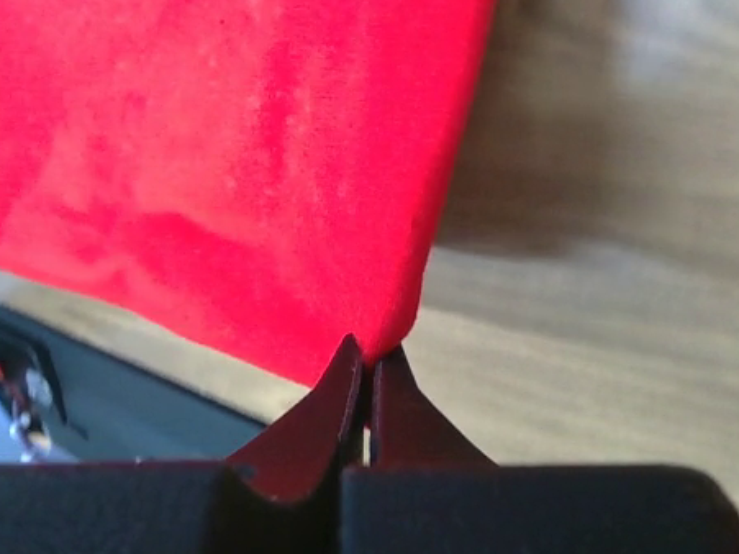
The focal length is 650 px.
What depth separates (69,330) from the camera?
407mm

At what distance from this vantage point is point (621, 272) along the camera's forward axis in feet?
0.554

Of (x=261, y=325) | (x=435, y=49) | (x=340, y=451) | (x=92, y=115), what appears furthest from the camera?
(x=92, y=115)

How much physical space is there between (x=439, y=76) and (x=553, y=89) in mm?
30

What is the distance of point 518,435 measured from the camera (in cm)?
22.0

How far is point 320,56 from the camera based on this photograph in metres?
0.171

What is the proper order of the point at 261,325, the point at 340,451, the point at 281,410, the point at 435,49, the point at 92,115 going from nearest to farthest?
1. the point at 340,451
2. the point at 435,49
3. the point at 261,325
4. the point at 92,115
5. the point at 281,410

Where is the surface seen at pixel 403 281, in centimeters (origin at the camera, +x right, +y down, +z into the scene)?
(0.8, 0.1, 14.9)

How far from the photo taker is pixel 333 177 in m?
0.173

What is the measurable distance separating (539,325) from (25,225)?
0.200 m

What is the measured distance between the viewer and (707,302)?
0.159 metres

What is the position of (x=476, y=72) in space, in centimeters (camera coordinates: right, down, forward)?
(2.5, -4.8, 14.9)

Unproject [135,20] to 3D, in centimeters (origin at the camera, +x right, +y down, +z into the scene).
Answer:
(-7.6, -8.3, 21.0)

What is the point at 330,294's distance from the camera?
174mm

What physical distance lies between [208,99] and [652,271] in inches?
5.49

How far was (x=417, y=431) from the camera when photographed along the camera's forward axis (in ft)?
0.291

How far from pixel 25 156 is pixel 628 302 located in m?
0.224

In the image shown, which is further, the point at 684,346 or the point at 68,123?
the point at 68,123

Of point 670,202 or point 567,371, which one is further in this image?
point 567,371

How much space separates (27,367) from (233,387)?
0.744ft

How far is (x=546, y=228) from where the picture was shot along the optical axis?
0.176m

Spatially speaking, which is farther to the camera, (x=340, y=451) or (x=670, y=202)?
(x=670, y=202)
